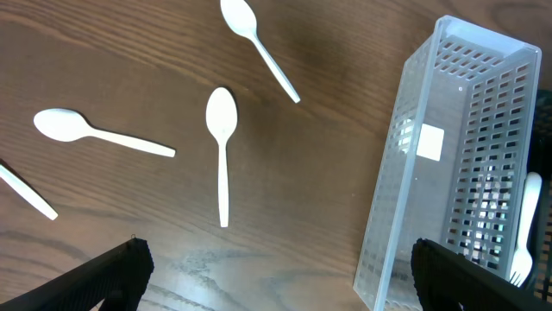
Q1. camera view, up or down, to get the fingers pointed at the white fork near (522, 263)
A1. down

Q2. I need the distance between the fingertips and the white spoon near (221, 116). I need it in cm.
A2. 28 cm

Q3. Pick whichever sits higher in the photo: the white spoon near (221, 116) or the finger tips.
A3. the white spoon near (221, 116)

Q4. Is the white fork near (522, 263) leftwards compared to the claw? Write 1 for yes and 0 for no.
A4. 0

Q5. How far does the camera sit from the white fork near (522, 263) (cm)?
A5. 36 cm

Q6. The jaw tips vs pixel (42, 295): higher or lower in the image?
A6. higher

